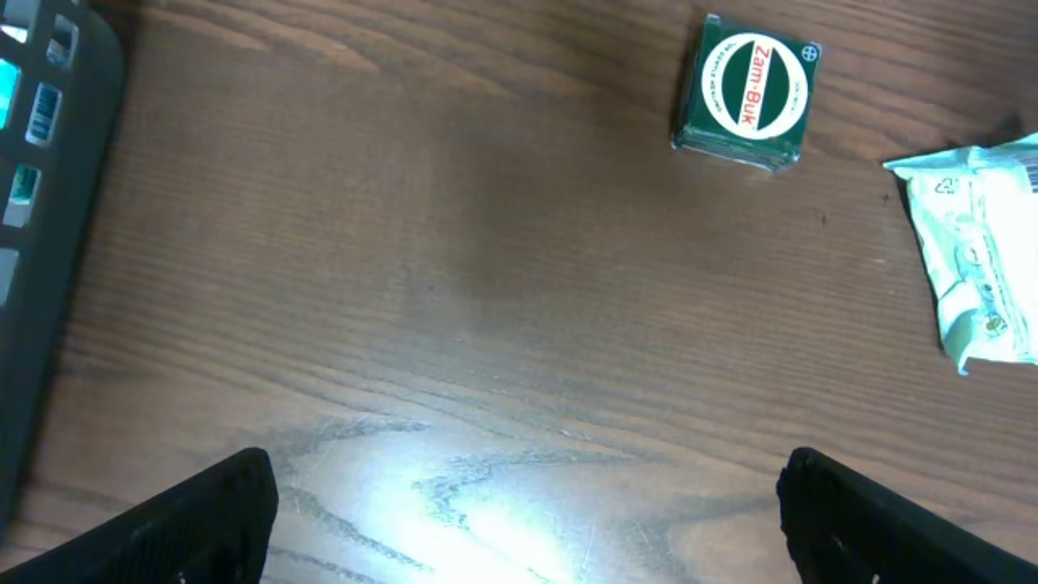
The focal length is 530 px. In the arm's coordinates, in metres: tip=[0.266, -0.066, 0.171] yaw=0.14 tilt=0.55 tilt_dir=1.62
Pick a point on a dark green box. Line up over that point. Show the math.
Dark green box: at (743, 107)
Going straight down, the gripper lands at: (501, 388)
Gap right in the image ≈ 0.119 m
Gap up in the image ≈ 0.145 m
Image right, in the arm's axes = (cos(yaw), sin(yaw)) = (cos(0.14), sin(0.14)) = (0.990, 0.140)
Image up, in the arm's axes = (-sin(yaw), cos(yaw)) = (-0.140, 0.990)
Move = gap right · image right + gap up · image up = 0.119 · (0.990, 0.140) + 0.145 · (-0.140, 0.990) = (0.098, 0.160) m
Target = tip + move = (0.266, -0.066) + (0.098, 0.160) = (0.364, 0.094) m
Length of the move = √(0.098² + 0.160²) = 0.188 m
Lined up before the move (within 0.02 m)? 0.188 ≥ 0.02, so no
